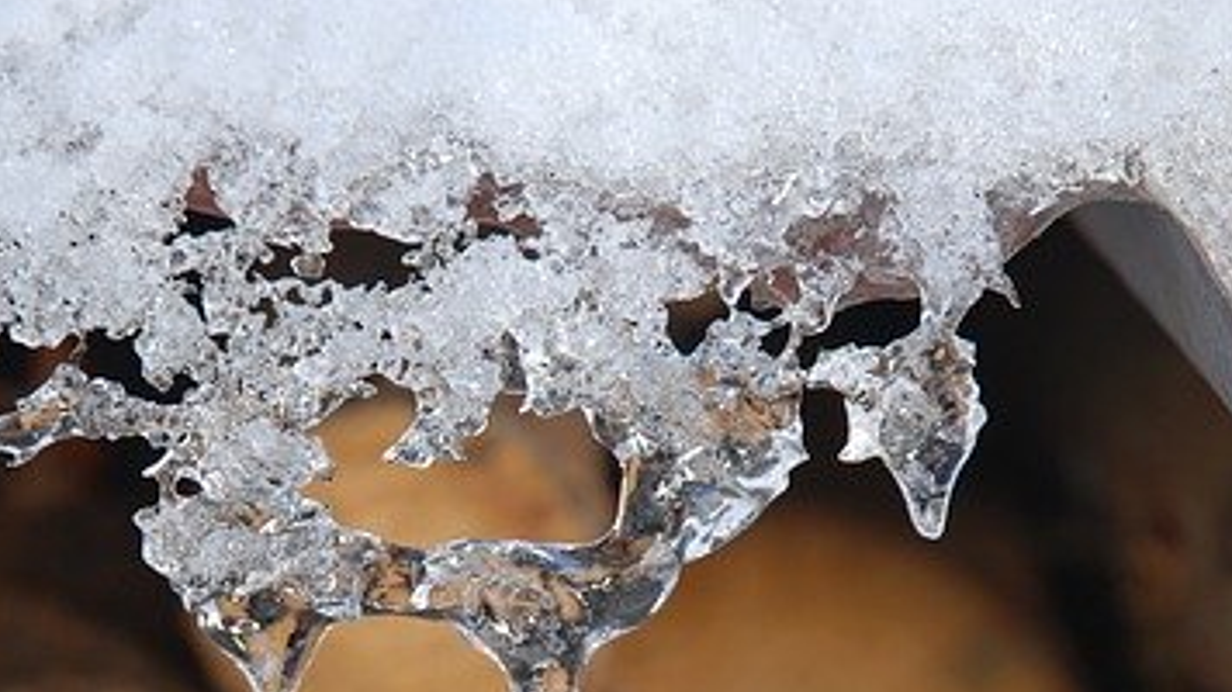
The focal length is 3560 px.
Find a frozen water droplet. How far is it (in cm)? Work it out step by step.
Location: (911, 413)
Edge pixels: (891, 344), (943, 531)
Size in the image = sqrt((943 - 891)^2 + (531 - 344)^2) = 194 px
Physical size ≈ 3.5 cm
Depth = focal length * physical size / size in the image = 3560 * 3.5 / 194 = 64.2 cm
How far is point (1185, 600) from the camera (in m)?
0.934
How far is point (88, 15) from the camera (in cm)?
63.6
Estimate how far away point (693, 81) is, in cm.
63.8
